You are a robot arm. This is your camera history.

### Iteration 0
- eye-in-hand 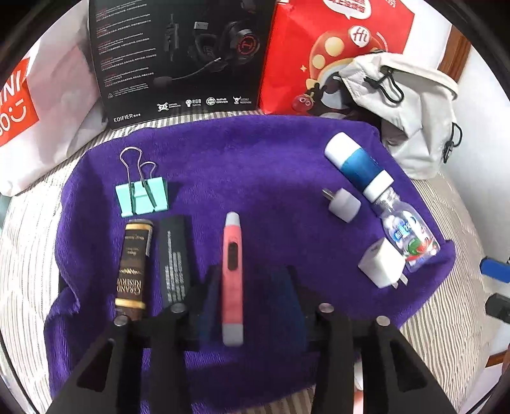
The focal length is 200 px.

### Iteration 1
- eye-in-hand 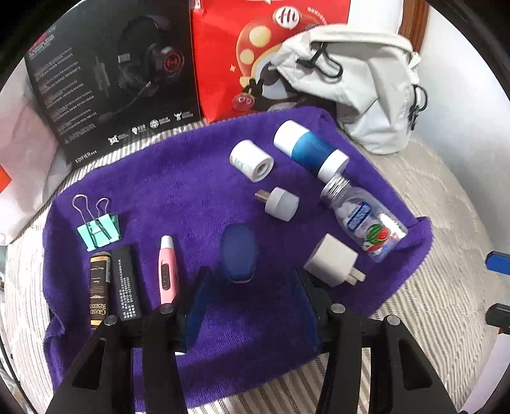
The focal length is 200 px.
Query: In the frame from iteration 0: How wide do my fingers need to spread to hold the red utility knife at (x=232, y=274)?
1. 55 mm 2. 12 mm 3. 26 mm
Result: 2.
